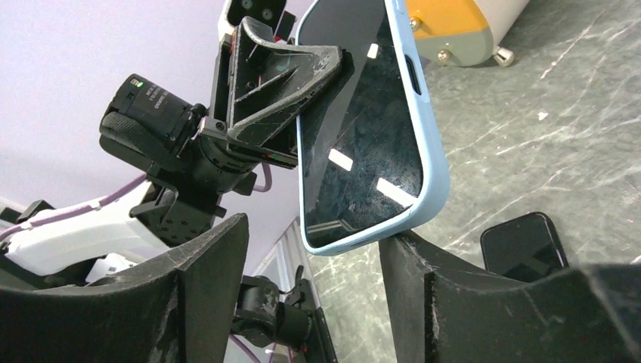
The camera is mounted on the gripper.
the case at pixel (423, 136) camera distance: 0.103 metres
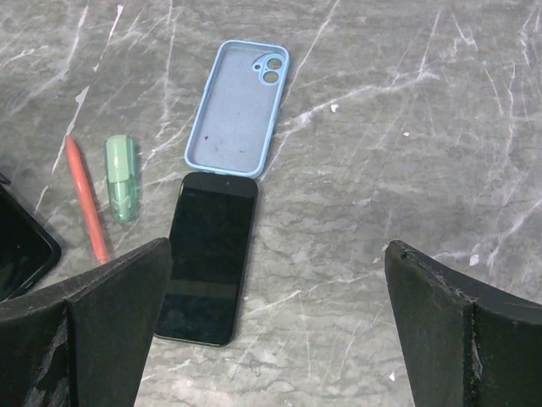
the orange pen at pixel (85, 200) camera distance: 0.343 metres
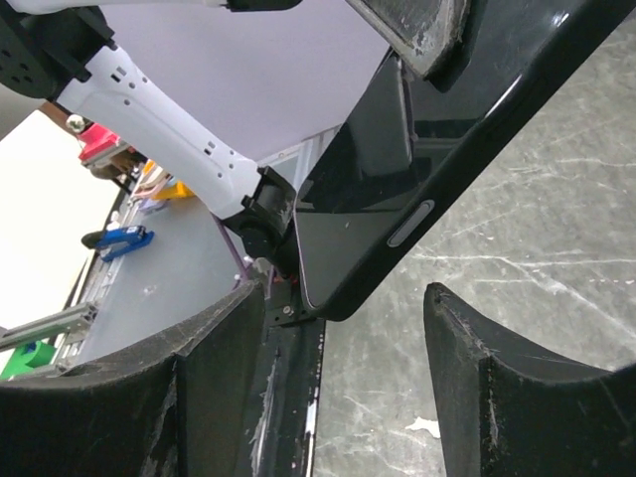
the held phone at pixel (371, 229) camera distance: 0.131 metres
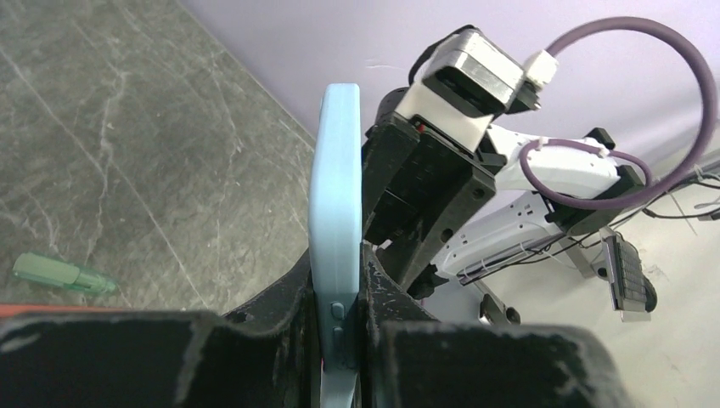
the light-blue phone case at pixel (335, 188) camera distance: 0.085 metres
